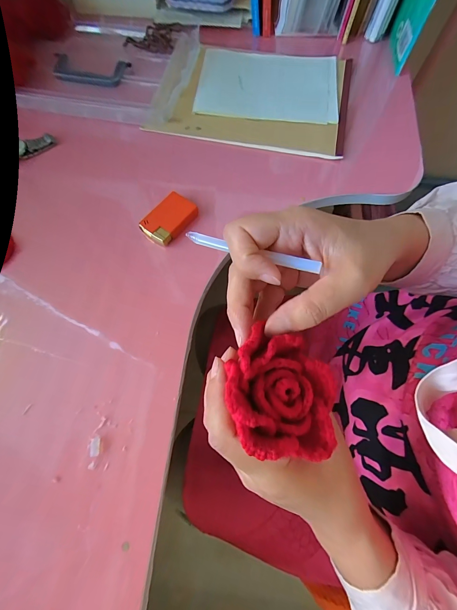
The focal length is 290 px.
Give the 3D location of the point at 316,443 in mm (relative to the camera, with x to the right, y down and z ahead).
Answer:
(51, 80, 167)

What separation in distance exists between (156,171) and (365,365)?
2.236 ft

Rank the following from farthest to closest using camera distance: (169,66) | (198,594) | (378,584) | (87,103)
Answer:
(198,594) > (169,66) > (87,103) > (378,584)

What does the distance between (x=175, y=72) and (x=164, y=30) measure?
0.082 m

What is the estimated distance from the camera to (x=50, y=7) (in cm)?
42.5

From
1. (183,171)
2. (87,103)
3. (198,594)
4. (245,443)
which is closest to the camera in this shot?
(245,443)

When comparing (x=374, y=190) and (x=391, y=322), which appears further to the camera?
(x=374, y=190)

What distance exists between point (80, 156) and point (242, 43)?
0.473 metres

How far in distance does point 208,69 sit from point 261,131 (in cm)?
10.9

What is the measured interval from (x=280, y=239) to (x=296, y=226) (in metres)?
0.012

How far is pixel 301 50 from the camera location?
0.459 metres

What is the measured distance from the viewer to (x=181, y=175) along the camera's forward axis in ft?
2.494

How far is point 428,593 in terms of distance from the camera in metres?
0.201

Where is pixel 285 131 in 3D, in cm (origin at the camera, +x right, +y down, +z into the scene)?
(7.7, -23.3, 38.6)

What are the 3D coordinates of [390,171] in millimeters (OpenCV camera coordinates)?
(349, -288, 620)

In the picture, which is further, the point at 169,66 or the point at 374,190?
the point at 374,190

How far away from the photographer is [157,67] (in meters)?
0.408

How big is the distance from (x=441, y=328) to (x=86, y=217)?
0.911m

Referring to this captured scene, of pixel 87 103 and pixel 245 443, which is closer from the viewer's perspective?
pixel 245 443

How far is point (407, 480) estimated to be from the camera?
11.35 inches

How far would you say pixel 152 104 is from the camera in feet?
1.234

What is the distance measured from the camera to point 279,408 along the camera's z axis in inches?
6.54

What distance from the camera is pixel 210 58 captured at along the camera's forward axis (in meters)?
0.392
